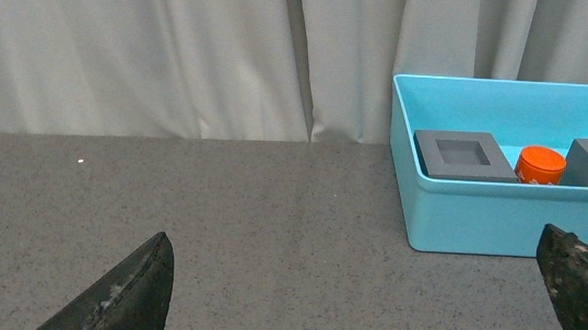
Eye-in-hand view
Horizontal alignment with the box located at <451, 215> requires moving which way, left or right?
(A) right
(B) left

A

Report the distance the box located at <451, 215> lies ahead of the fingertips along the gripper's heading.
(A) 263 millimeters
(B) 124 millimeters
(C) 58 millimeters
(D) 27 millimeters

A

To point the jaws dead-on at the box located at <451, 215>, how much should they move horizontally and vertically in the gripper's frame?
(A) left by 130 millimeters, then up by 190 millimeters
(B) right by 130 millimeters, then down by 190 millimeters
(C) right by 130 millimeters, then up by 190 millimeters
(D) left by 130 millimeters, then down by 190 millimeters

B

